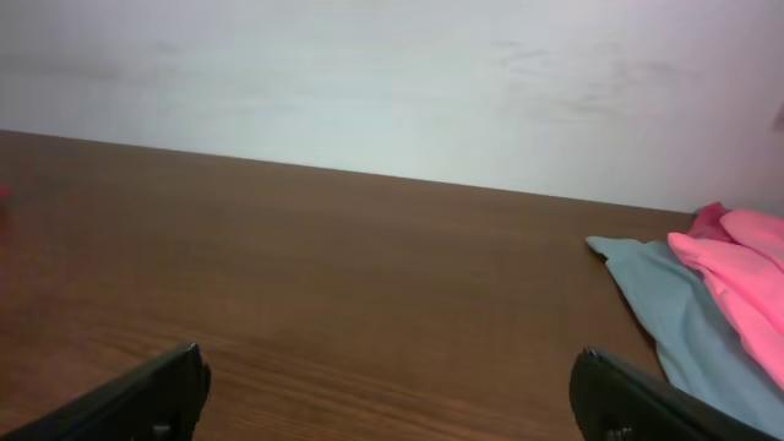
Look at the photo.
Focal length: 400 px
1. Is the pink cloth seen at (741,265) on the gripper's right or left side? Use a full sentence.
For alignment with the pink cloth seen at (741,265), the direction of travel is right.
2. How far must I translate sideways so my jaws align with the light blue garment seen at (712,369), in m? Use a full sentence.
The left/right gap between the gripper fingers and the light blue garment seen at (712,369) measures 0.247 m right.
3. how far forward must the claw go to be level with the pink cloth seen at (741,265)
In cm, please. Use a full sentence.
Only counting the approach direction, the pink cloth seen at (741,265) is forward of the fingertip plane by 26.1 cm.
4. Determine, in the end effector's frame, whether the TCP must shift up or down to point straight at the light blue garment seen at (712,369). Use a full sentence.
To aim directly at the light blue garment seen at (712,369), the end effector must shift, in its own frame, down.
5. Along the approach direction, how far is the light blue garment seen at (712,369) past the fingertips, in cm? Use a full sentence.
Moving straight along its axis, the tool tip reaches the level of the light blue garment seen at (712,369) after 15.7 cm.
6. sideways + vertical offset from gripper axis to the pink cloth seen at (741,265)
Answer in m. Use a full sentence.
The alignment correction needed for the pink cloth seen at (741,265) in gripper coordinates is 0.342 m right and 0.129 m down.
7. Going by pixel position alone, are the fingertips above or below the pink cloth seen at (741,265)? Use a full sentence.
The fingertips appear below the pink cloth seen at (741,265) in the photo.
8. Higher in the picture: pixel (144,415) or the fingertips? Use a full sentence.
The fingertips are higher in the picture.
